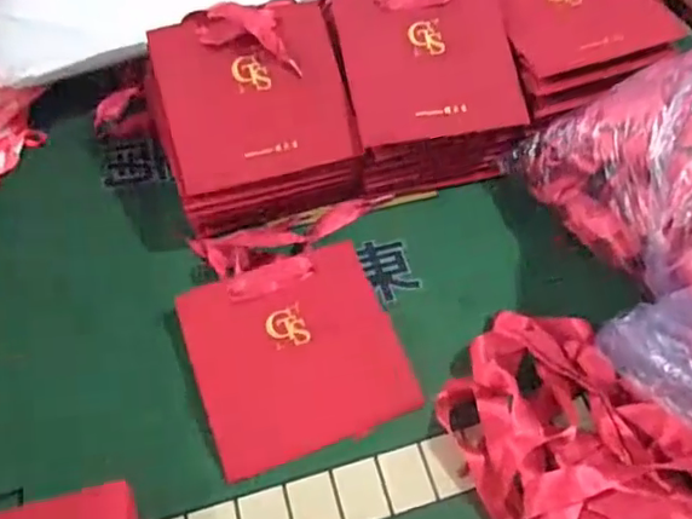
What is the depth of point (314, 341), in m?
0.484
